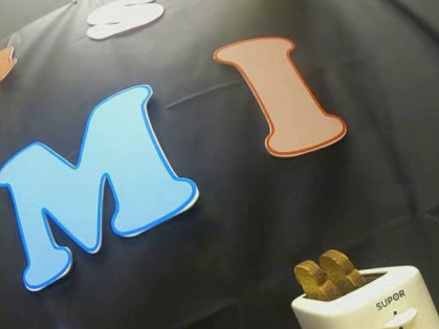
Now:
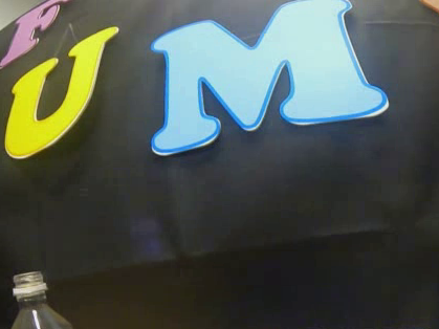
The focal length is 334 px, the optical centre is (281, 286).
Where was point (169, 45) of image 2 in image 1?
[10, 178]
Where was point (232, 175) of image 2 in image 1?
[95, 293]
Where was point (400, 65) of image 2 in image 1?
[204, 143]
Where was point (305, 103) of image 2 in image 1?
[130, 213]
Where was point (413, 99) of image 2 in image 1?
[223, 172]
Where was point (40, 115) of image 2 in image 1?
out of view
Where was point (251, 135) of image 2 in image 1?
[97, 256]
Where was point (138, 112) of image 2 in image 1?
[5, 248]
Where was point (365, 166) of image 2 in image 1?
[196, 253]
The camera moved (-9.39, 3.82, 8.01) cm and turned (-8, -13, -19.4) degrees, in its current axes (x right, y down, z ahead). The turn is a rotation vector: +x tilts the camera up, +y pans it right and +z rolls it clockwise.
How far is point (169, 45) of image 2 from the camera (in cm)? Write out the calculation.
In image 1: (10, 178)
Lens distortion: too large to triangulate
Depth ≈ 41.8 cm
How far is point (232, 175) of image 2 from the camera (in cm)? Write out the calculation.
In image 1: (95, 293)
Lens distortion: too large to triangulate
Depth ≈ 44.1 cm
